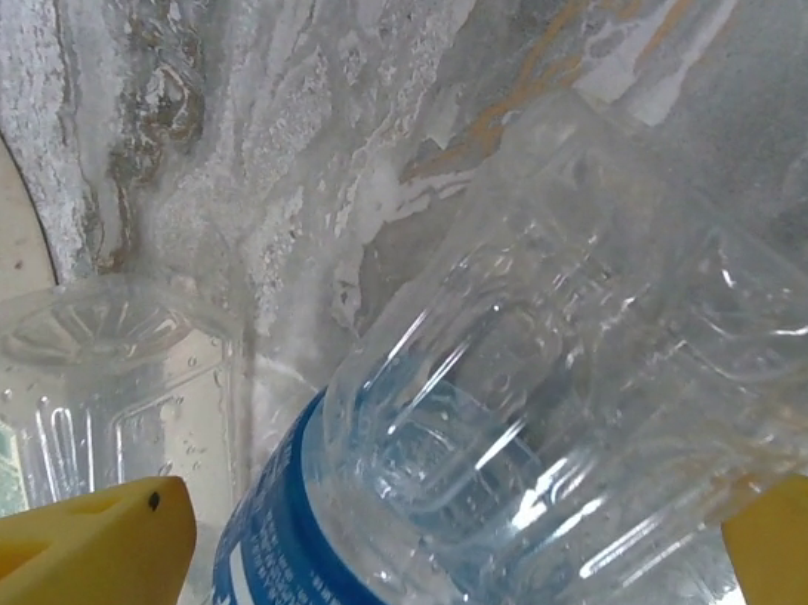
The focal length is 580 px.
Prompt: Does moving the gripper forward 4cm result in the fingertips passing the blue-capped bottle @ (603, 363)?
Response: Yep

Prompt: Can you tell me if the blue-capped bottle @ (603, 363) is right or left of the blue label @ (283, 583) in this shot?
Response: Right

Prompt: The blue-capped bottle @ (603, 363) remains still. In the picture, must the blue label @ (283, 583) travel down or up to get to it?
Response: Up

